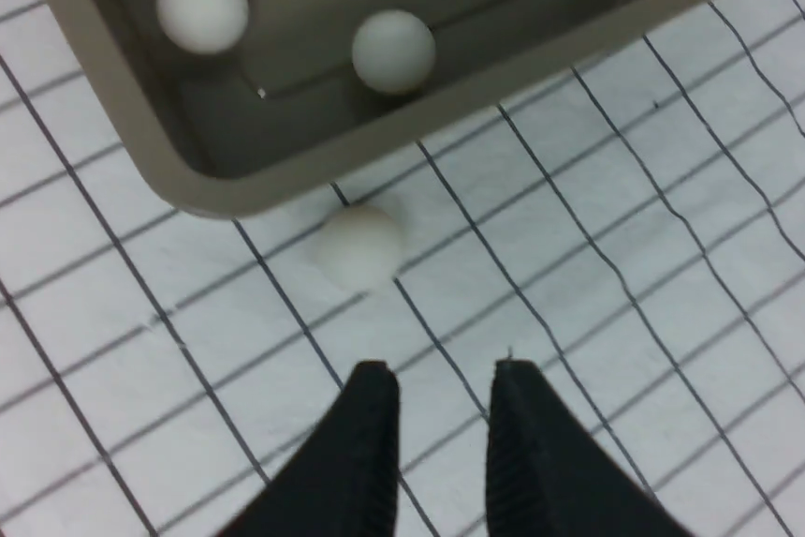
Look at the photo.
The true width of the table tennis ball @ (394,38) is 0.040 m.
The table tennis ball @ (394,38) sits 0.390 m from the camera.
